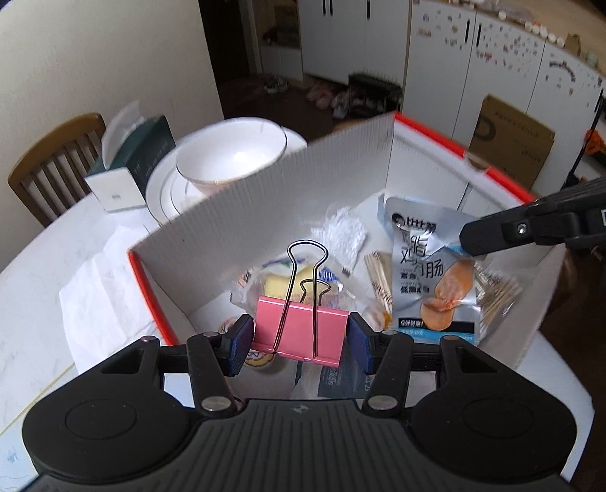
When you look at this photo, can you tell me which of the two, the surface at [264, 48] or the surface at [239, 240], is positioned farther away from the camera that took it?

the surface at [264, 48]

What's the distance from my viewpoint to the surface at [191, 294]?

around 0.239 meters

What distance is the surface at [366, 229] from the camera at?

around 0.306 meters

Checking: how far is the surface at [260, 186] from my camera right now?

around 0.217 meters

